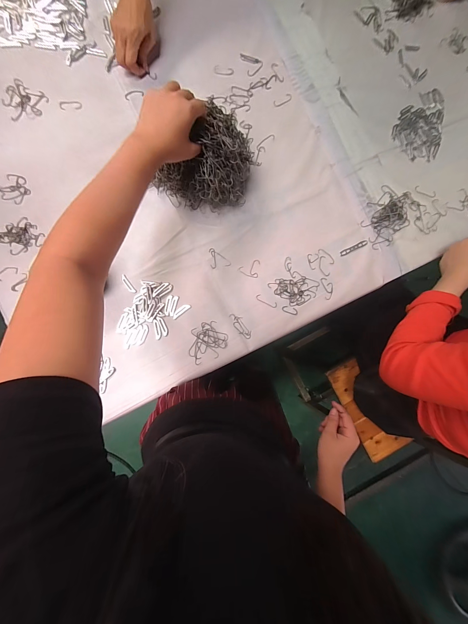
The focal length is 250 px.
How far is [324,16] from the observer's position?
22.43 inches

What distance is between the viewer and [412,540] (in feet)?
4.581

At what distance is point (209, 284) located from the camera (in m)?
0.503

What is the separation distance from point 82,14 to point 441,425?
1.100 metres

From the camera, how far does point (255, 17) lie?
1.819 ft

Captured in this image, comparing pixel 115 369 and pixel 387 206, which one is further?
pixel 387 206

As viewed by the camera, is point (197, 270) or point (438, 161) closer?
point (197, 270)

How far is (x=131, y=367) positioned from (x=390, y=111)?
2.588 feet

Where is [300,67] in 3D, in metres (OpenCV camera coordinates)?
(0.147, -0.544, 0.555)

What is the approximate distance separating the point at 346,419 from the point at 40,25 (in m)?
1.009

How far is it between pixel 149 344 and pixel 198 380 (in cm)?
11.8

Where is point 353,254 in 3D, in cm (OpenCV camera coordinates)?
(25.4, -12.2, 53.0)

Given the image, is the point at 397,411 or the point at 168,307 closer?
the point at 168,307

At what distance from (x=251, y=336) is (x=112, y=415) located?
0.295m

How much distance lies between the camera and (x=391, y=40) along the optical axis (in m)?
0.575

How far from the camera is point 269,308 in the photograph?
0.509 metres

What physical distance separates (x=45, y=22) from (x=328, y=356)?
1.355 meters

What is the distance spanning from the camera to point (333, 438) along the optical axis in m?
0.440

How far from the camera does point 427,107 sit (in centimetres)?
56.7

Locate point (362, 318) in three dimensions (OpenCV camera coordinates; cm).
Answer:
(39.0, 1.9, 75.6)

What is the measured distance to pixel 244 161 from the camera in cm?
44.0
